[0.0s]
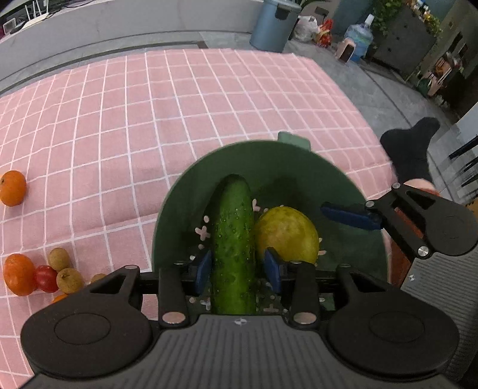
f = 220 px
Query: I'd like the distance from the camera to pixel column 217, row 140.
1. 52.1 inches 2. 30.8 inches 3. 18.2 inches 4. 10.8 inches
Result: 4. 10.8 inches
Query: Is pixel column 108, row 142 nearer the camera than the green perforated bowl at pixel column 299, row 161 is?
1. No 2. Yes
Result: 1. No
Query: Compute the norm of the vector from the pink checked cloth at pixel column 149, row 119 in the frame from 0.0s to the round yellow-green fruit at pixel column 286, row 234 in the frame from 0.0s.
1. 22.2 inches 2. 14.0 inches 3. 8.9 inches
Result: 3. 8.9 inches
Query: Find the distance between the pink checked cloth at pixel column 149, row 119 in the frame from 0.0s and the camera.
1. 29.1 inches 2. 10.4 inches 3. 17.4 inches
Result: 2. 10.4 inches
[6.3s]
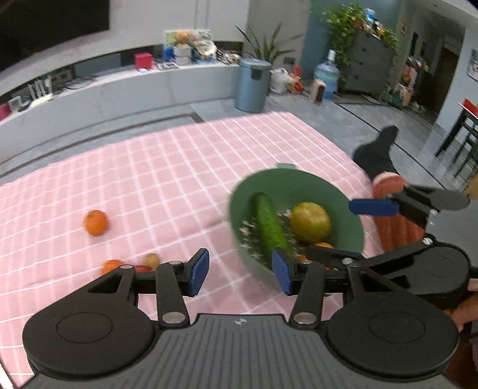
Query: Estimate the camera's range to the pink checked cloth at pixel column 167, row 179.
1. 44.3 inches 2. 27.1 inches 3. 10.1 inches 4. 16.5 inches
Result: 4. 16.5 inches
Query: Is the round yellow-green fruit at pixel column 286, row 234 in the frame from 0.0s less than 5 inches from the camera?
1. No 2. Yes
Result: 1. No
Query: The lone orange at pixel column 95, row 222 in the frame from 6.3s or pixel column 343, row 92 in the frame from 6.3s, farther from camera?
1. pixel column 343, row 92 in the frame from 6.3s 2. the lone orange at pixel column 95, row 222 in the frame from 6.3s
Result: 1. pixel column 343, row 92 in the frame from 6.3s
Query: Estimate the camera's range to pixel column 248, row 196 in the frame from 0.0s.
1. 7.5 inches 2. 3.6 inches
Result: 1. 7.5 inches
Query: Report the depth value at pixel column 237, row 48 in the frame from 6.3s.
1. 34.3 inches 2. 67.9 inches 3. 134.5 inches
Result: 2. 67.9 inches
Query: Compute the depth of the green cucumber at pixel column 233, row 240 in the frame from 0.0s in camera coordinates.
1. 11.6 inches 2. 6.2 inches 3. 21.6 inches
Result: 2. 6.2 inches
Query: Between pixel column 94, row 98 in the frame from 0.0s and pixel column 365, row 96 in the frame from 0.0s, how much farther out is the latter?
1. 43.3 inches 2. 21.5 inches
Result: 1. 43.3 inches
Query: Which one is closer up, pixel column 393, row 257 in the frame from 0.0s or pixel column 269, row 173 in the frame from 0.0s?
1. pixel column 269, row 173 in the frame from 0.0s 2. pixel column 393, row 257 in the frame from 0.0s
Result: 1. pixel column 269, row 173 in the frame from 0.0s
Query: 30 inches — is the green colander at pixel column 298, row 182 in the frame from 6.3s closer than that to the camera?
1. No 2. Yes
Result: 2. Yes
